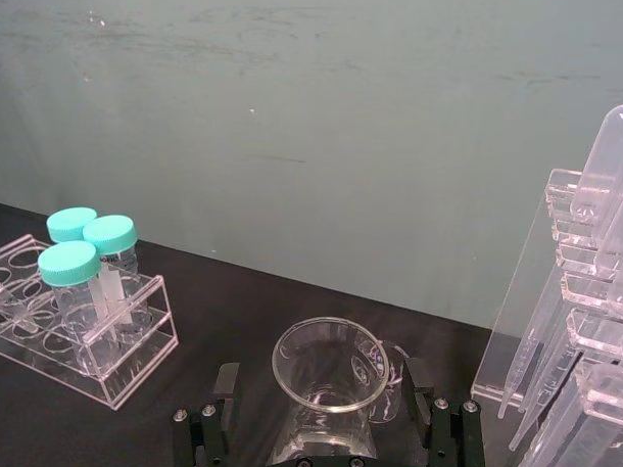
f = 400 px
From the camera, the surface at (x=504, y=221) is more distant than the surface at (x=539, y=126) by 100 millimeters.
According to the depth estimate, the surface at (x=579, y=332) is 131 millimeters from the camera.
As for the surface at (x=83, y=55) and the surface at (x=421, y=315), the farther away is the surface at (x=83, y=55).
